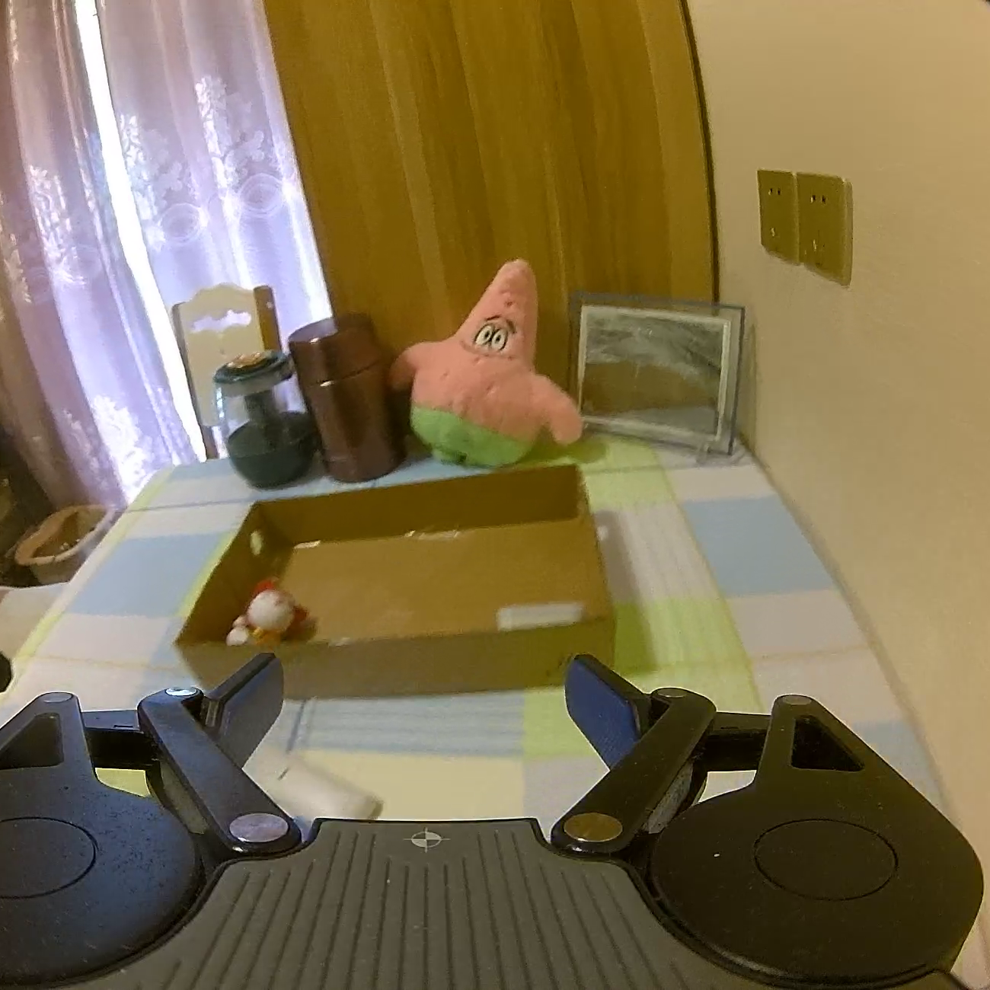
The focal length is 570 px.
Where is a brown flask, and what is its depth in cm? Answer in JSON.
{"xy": [340, 359], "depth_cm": 63.3}
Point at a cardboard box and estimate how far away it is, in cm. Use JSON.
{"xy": [428, 586], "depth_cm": 52.3}
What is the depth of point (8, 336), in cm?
158.3
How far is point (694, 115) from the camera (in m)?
0.49
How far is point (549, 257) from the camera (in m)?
0.63
